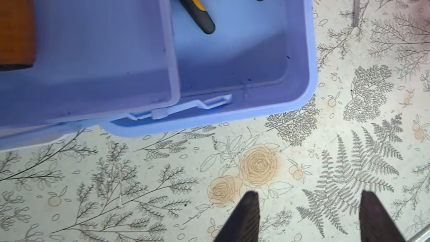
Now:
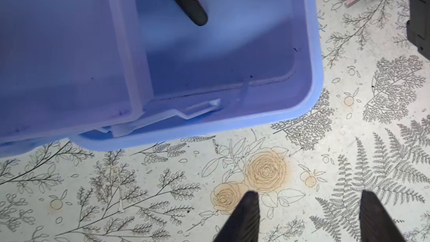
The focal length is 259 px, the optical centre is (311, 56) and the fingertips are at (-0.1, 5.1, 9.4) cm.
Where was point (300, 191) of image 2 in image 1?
[288, 184]
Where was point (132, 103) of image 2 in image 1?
[173, 90]
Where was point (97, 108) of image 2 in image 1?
[136, 96]
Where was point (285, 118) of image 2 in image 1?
[281, 115]
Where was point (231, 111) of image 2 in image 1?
[240, 105]
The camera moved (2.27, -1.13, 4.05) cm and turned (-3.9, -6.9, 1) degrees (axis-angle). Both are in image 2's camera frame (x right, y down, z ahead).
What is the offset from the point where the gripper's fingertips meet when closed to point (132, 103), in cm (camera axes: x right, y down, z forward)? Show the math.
Match in image 1: (173, 90)
Lens distortion: small
With the camera's turn undone = (173, 90) rotated by (3.9, 6.9, -1) degrees = (212, 73)
Disparity in x = 212 − 132 = 80 px
Pixels from centre = 212 − 311 = -99 px
Depth = (focal length × move right − pixels from centre × move ahead) / disparity = (259 × 2.27 − (-99) × 4.05) / 80 = (587.93 − (-400.95)) / 80 = 988.88 / 80 = 12.4 cm
Right of the camera ≈ -8.5 cm
Down from the camera ≈ 2.1 cm
From the fingertips = (right, down, depth) − fingertips = (-8.5, 2.1, 12.4) − (-0.1, 5.1, 9.4) = (-8.4, -3.0, 3.0) cm
Would the fingertips close on that exact spot? no
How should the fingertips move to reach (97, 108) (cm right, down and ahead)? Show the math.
Match in image 1: (136, 96)
Lens distortion: small
With the camera's turn undone = (136, 96) rotated by (3.9, 6.9, -1) degrees = (180, 79)
Disparity in x = 180 − 97 = 83 px
Pixels from centre = 180 − 311 = -131 px
Depth = (focal length × move right − pixels from centre × move ahead) / disparity = (259 × 2.27 − (-131) × 4.05) / 83 = (587.93 − (-530.55)) / 83 = 1118.48 / 83 = 13.5 cm
Right of the camera ≈ -11.1 cm
Down from the camera ≈ 2.5 cm
From the fingertips = (right, down, depth) − fingertips = (-11.1, 2.5, 13.5) − (-0.1, 5.1, 9.4) = (-11.0, -2.6, 4.1) cm
Would the fingertips close on that exact spot? no
